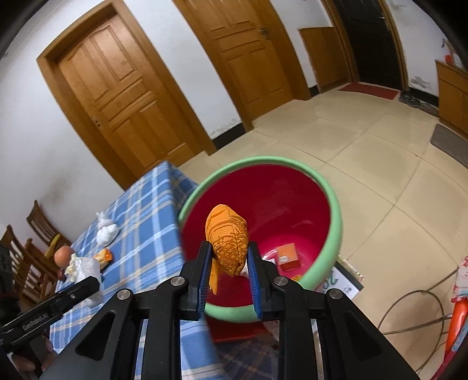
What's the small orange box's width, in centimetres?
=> Roughly 4.4 cm
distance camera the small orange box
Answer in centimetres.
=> Roughly 35.7 cm
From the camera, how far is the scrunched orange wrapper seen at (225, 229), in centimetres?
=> Roughly 12.4 cm
